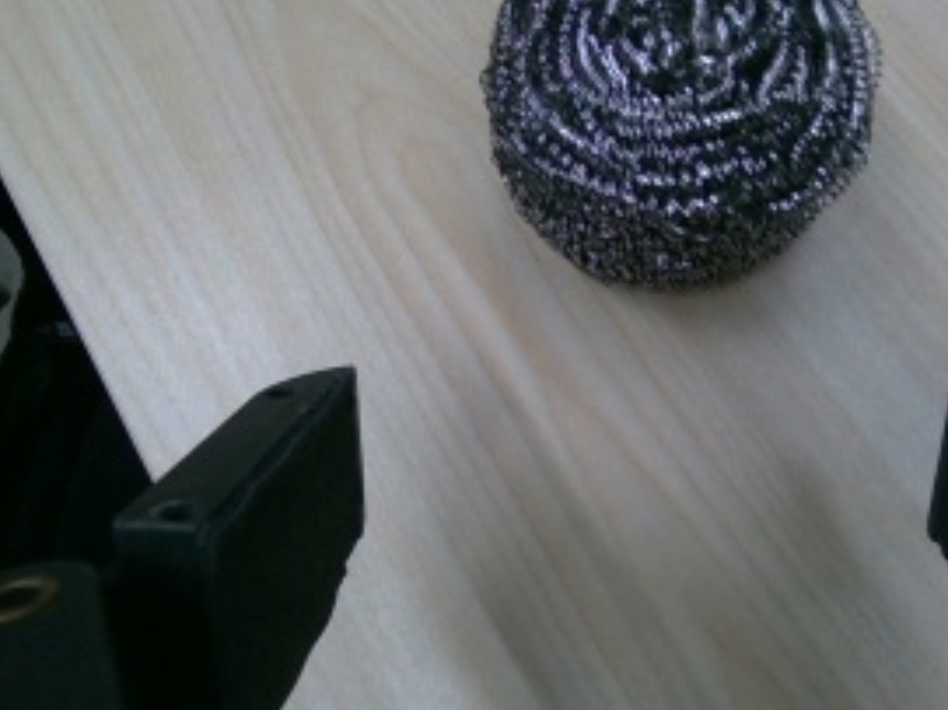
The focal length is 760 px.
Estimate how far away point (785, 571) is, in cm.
12.3
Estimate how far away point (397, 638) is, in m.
0.12
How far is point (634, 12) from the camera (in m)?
0.11
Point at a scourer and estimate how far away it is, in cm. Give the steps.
Position in the image: (680, 99)
Opposite edges: (487, 110), (869, 110)
Span in pixels = 869 − 487 = 382 px
True span ≈ 5.5 cm
Depth = focal length × true span ÷ span in pixels = 760 × 5.5 ÷ 382 = 10.9 cm
